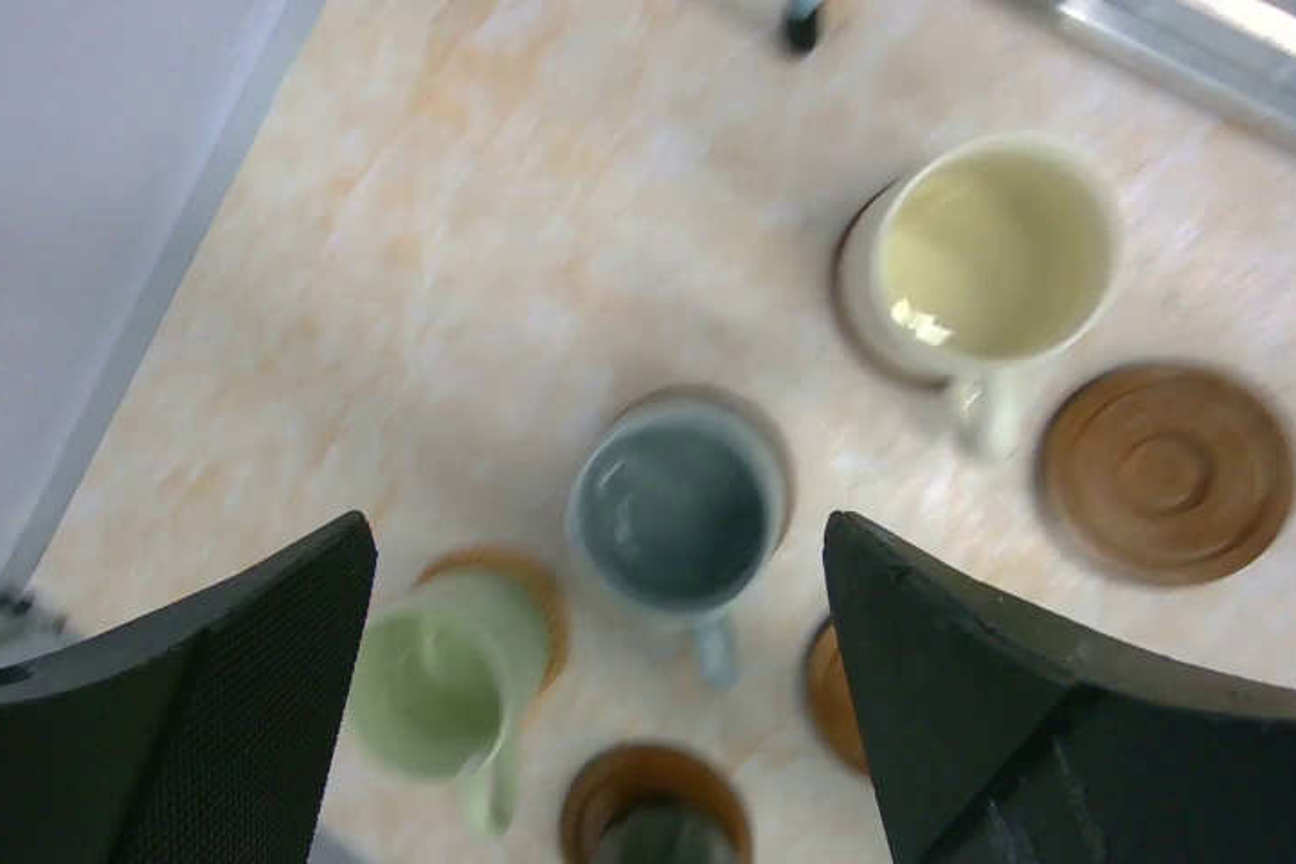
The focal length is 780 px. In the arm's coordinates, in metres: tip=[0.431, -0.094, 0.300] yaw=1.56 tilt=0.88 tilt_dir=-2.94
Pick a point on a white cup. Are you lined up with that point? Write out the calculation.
White cup: at (980, 256)
Going straight down, the gripper lands at: (715, 464)
Gap right in the picture ≈ 0.124 m
Gap up in the picture ≈ 0.100 m
Picture right, in the arm's axes = (cos(yaw), sin(yaw)) = (cos(1.56), sin(1.56)) = (0.011, 1.000)
Picture up, in the arm's axes = (-sin(yaw), cos(yaw)) = (-1.000, 0.011)
Move = gap right · picture right + gap up · picture up = 0.124 · (0.011, 1.000) + 0.100 · (-1.000, 0.011) = (-0.099, 0.125) m
New position = tip + move = (0.431, -0.094) + (-0.099, 0.125) = (0.332, 0.031) m
Length of the move = √((-0.099)² + 0.125²) = 0.159 m
Lined up (within 0.02 m)? 0.159 ≥ 0.02, so no
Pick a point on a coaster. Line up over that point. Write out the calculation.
Coaster: at (1165, 472)
Going straight down, the gripper lands at: (715, 464)
Gap right in the picture ≈ 0.210 m
Gap up in the picture ≈ -0.004 m
Picture right, in the arm's axes = (cos(yaw), sin(yaw)) = (cos(1.56), sin(1.56)) = (0.011, 1.000)
Picture up, in the arm's axes = (-sin(yaw), cos(yaw)) = (-1.000, 0.011)
Move = gap right · picture right + gap up · picture up = 0.210 · (0.011, 1.000) + (-0.004) · (-1.000, 0.011) = (0.006, 0.210) m
New position = tip + move = (0.431, -0.094) + (0.006, 0.210) = (0.437, 0.116) m
Length of the move = √(0.006² + 0.210²) = 0.210 m
Lined up before the move (within 0.02 m)? 0.210 ≥ 0.02, so no
